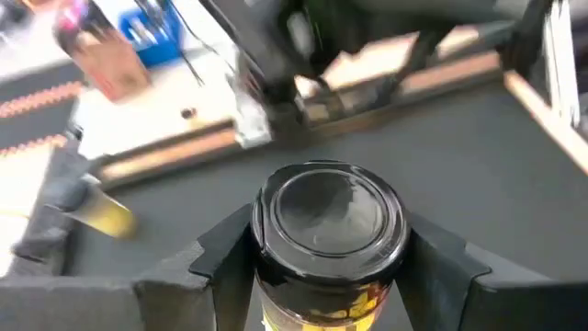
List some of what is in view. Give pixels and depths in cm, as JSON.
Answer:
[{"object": "dark-lidded jar", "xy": [328, 221], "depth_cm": 8.5}]

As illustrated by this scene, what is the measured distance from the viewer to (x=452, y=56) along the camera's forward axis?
46.3 cm

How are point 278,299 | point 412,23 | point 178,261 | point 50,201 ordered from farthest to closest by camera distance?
point 50,201 > point 412,23 > point 278,299 > point 178,261

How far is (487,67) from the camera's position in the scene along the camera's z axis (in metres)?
0.439

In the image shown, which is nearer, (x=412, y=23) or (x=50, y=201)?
(x=412, y=23)

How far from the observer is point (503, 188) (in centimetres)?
35.4

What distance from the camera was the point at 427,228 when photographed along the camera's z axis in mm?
81

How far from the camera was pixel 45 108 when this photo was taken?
2154 millimetres

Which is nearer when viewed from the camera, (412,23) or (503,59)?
(412,23)

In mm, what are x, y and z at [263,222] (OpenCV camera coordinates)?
(-10, 15, 85)

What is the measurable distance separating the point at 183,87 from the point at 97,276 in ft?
1.200

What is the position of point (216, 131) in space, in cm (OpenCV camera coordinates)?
(-13.1, -6.0, 48.6)

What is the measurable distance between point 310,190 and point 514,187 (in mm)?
365

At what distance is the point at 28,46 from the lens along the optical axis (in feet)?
9.049

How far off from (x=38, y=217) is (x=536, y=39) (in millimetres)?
773

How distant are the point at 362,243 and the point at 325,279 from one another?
14 mm

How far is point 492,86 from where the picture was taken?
0.435 meters

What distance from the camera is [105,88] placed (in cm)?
61.7
